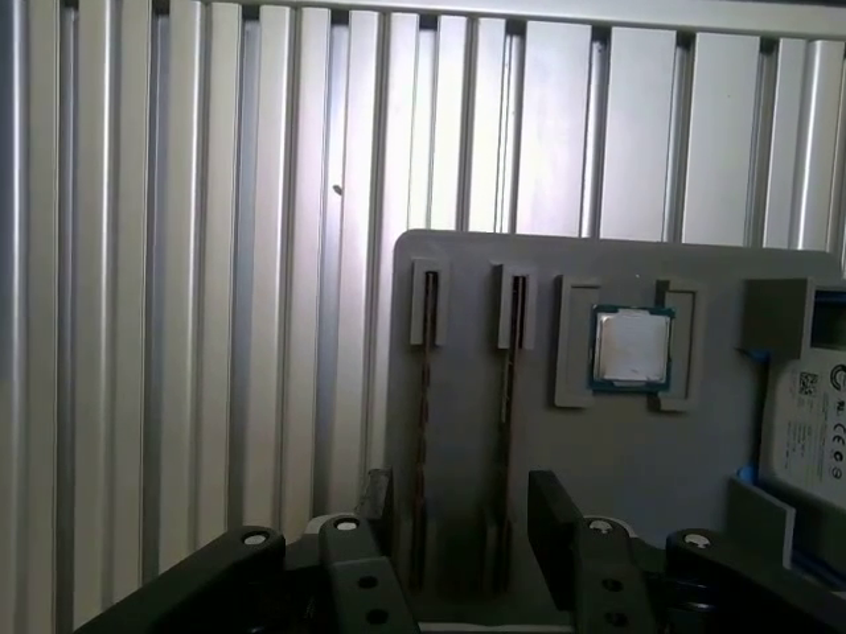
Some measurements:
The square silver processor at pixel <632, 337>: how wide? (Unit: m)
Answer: 0.032
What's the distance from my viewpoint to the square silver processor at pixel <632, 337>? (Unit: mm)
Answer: 226
